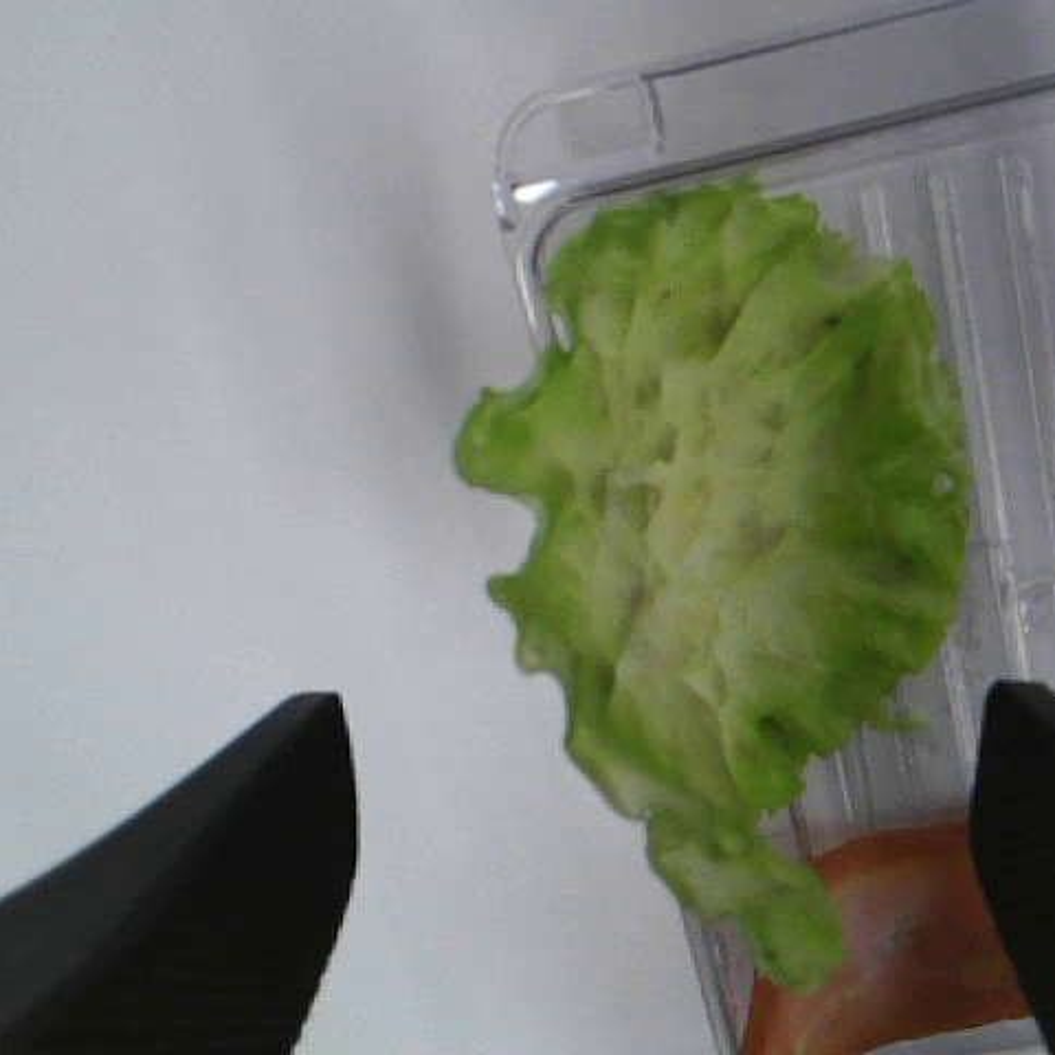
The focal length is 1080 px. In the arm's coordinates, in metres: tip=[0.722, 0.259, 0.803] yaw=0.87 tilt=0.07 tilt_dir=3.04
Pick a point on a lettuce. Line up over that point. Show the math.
Lettuce: pixel (737, 460)
Going straight down, the gripper lands at: (661, 764)
Offset right in the image: about 0.010 m
Offset up in the image: about 0.020 m
Image right, in the arm's axes = (cos(yaw), sin(yaw)) = (cos(0.87), sin(0.87)) = (0.645, 0.764)
Image up, in the arm's axes = (-sin(yaw), cos(yaw)) = (-0.764, 0.645)
Move = offset right * image right + offset up * image up = 0.010 * (0.645, 0.764) + 0.020 * (-0.764, 0.645) = (-0.009, 0.021) m
New position = tip + move = (0.722, 0.259) + (-0.009, 0.021) = (0.713, 0.280) m
Distance to move = sqrt((-0.009)^2 + 0.021^2) = 0.023 m
Lined up before the move (within 0.02 m)? 0.023 >= 0.02, so no
